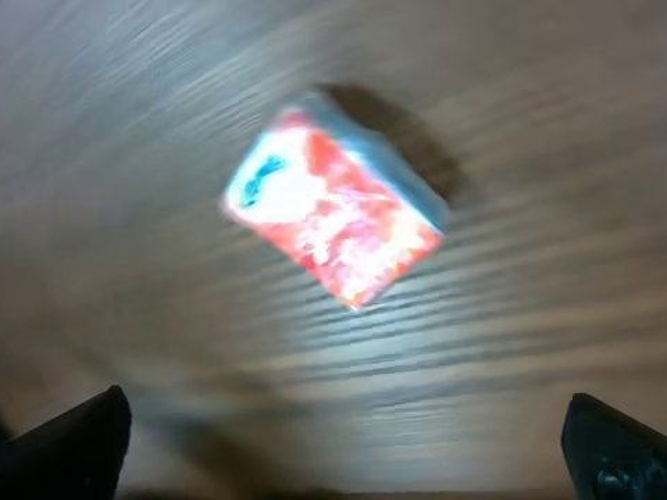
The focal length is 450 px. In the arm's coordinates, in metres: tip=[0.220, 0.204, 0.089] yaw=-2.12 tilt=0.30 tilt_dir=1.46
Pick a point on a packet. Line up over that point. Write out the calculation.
Packet: pixel (334, 209)
Spot straight below the gripper: (403, 250)
Error right in the image: about -0.025 m
Error up in the image: about 0.012 m
Image right, in the arm's axes = (cos(yaw), sin(yaw)) = (cos(-2.12), sin(-2.12)) = (-0.522, -0.853)
Image up, in the arm's axes = (-sin(yaw), cos(yaw)) = (0.853, -0.522)
Move = error right * image right + error up * image up = -0.025 * (-0.522, -0.853) + 0.012 * (0.853, -0.522) = (0.023, 0.015) m
New position = tip + move = (0.220, 0.204) + (0.023, 0.015) = (0.243, 0.219) m
Distance to move = sqrt(0.023^2 + 0.015^2) = 0.027 m
Lined up already (within 0.02 m)? 0.027 >= 0.02, so no
